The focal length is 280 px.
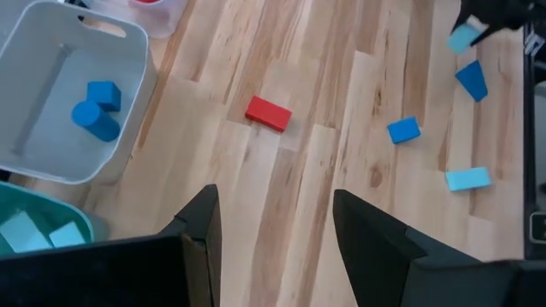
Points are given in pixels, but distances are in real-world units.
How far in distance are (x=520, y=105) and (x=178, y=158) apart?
57.8 cm

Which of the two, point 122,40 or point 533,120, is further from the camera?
point 533,120

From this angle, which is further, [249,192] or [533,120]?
[533,120]

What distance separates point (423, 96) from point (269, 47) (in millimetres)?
264

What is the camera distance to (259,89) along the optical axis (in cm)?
42.0

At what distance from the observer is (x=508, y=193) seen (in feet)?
1.452

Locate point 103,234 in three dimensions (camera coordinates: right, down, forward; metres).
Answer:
(-0.197, 0.094, 0.325)

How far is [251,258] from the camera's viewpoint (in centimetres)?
36.2

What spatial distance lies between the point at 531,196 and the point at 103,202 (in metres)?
0.638

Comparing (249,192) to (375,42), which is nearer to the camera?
(249,192)

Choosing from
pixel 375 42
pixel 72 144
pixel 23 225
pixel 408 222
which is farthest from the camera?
pixel 375 42

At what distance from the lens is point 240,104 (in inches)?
16.14

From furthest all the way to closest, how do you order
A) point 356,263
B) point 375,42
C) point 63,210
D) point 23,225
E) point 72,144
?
point 375,42, point 72,144, point 63,210, point 23,225, point 356,263

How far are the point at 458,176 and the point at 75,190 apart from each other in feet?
1.759

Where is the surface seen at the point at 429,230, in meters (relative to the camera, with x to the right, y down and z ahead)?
(0.230, 0.114, 0.409)

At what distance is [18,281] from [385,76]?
1.624ft

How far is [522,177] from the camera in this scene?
45.3 centimetres

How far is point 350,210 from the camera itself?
8.7cm

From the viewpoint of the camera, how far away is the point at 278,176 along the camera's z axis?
39.4cm

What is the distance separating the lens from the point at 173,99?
0.397 m

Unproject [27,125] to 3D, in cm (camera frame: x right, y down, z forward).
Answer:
(-30.8, -3.5, 35.1)

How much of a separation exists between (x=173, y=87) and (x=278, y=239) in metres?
0.258

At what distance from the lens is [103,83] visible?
355mm
